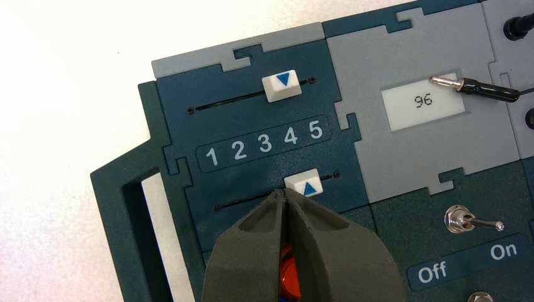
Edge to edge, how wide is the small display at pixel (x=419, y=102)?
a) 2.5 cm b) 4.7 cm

a

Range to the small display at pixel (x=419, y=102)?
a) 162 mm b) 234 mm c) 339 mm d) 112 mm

a

